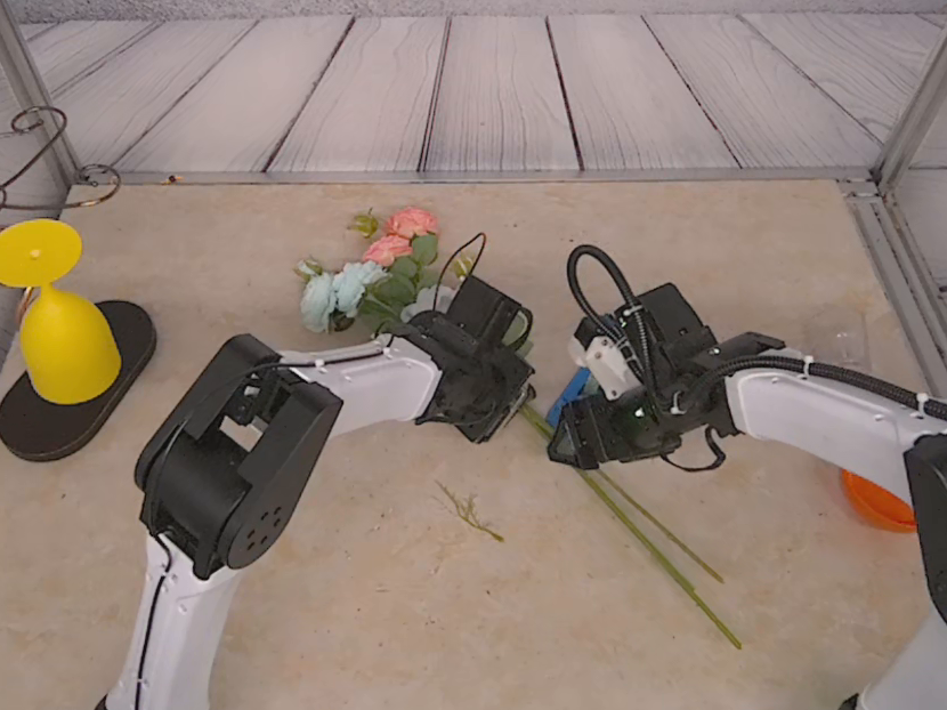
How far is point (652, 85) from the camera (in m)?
1.169
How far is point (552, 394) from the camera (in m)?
0.996
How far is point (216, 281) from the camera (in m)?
1.123
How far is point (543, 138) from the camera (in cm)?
123.0
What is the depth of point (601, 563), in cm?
88.3
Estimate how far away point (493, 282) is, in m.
1.122
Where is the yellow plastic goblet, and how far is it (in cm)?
(64, 344), 76.8 cm
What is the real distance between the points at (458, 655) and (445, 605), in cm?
4.8
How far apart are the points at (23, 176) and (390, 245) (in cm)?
43.8
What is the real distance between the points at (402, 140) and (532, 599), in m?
0.641
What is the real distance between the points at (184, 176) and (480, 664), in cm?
78.8
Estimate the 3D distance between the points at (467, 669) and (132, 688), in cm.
32.8
